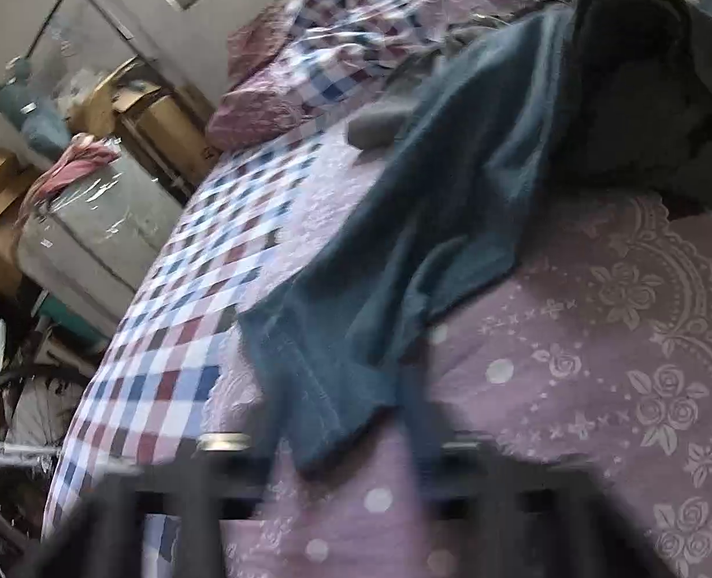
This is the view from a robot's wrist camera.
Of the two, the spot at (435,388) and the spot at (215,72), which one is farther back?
It's the spot at (215,72).
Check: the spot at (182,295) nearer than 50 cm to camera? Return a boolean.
true
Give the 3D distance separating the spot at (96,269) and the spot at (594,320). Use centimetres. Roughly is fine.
Approximately 98 cm.
